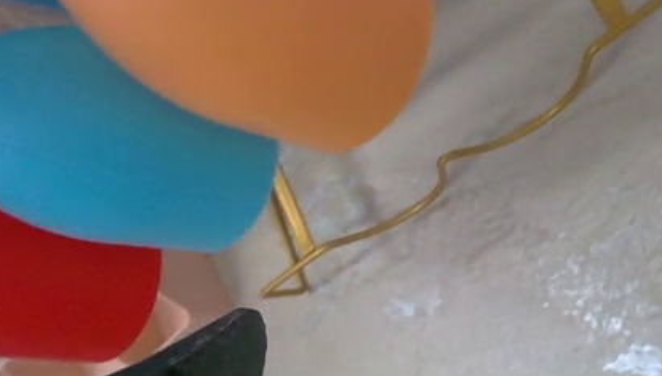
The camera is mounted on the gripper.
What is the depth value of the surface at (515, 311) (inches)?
About 15.5 inches
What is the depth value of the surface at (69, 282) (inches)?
About 12.0 inches
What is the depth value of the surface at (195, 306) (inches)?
About 21.0 inches
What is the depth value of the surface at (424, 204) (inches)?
About 17.2 inches
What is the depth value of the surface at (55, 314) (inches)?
About 12.0 inches
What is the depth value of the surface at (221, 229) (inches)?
About 11.2 inches
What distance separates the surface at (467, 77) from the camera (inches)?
About 17.0 inches
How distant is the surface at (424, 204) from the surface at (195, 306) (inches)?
About 7.8 inches
